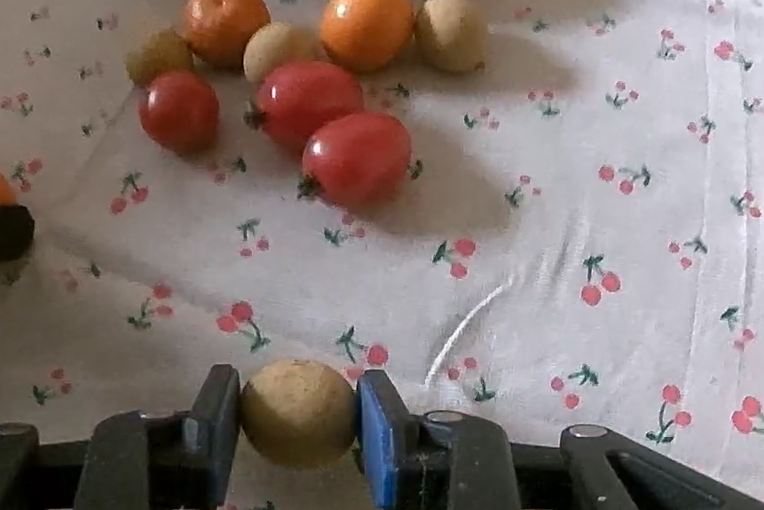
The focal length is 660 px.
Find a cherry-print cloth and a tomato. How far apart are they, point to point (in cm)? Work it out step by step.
Cherry-print cloth: pixel (670, 224), depth ≈ 19.6 cm
Tomato: pixel (300, 95), depth ≈ 21.5 cm
Gap across the image ≈ 13.1 cm
Depth gap = 21.5 - 19.6 = 1.9 cm
Straight-line distance = √(gap across the image² + depth gap²) = √(13.1² + 1.9²) = 13.2 cm
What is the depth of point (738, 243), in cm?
18.7
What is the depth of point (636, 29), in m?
0.242
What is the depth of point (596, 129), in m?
0.220
